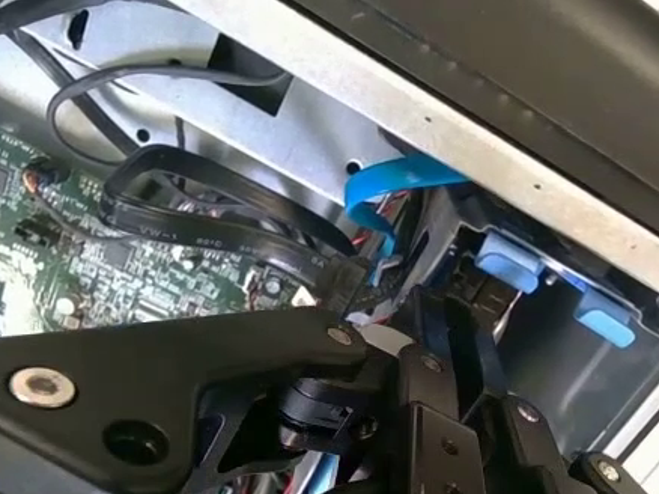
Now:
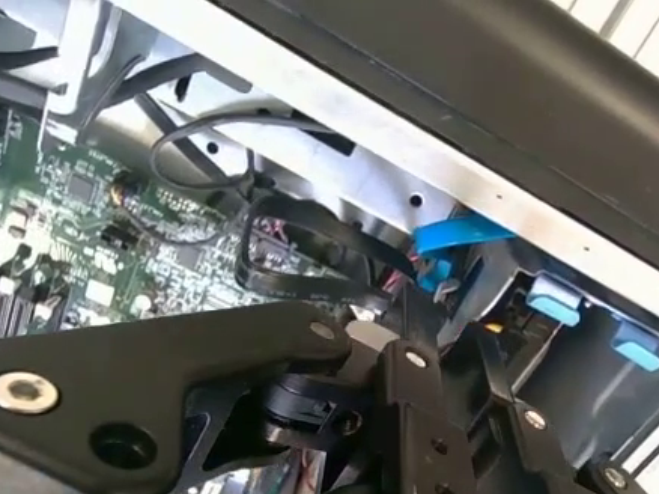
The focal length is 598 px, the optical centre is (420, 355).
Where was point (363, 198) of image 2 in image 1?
[293, 165]
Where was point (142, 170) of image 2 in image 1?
[62, 158]
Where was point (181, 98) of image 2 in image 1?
[77, 45]
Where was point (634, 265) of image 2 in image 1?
[596, 209]
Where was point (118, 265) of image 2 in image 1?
[37, 265]
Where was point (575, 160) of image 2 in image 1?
[519, 72]
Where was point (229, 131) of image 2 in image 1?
[136, 86]
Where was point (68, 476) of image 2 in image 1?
on the gripper
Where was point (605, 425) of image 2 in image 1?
[575, 422]
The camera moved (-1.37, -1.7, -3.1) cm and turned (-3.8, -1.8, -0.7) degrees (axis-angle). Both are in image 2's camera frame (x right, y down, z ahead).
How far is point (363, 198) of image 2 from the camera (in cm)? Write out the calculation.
Same point in image 1: (293, 165)
Lens distortion: small
Without the rotation = (293, 165) rotated by (3.8, 1.8, 0.7) degrees = (312, 120)
Disparity in y = 120 − 198 = -78 px
Pixels from centre = 120 − 355 = -235 px
Depth = (focal length × move down − pixels from centre × move ahead) / disparity = (598 × (-1.7) − (-235) × (-3.1)) / (-78) = (-1016.6 − 728.5) / (-78) = -1745.1 / (-78) = 22.4 cm
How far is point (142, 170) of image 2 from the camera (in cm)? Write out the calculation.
Same point in image 1: (62, 158)
Lens distortion: small
Without the rotation = (62, 158) rotated by (3.8, 1.8, 0.7) degrees = (81, 113)
Disparity in x = 81 − 142 = -61 px
Pixels from centre = 81 − 420 = -339 px
Depth = (focal length × move right − pixels from centre × move ahead) / disparity = (598 × (-1.37) − (-339) × (-3.1)) / (-61) = (-819.26 − 1050.9) / (-61) = -1870.16 / (-61) = 30.7 cm
